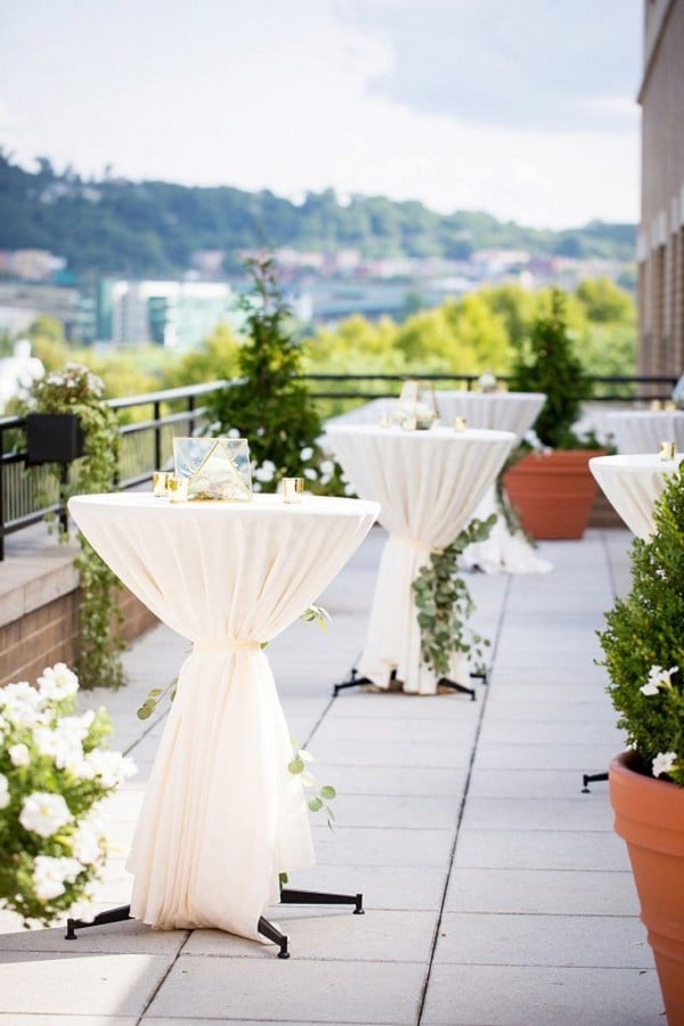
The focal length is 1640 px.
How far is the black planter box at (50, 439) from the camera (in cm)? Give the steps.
Endpoints: (25, 438), (83, 438)
Real span ≈ 26.6 cm
Span in the image = 83 - 25 = 58 px
Depth = focal length · real span / span in the image = 1640 · 26.6 / 58 = 752.1 cm
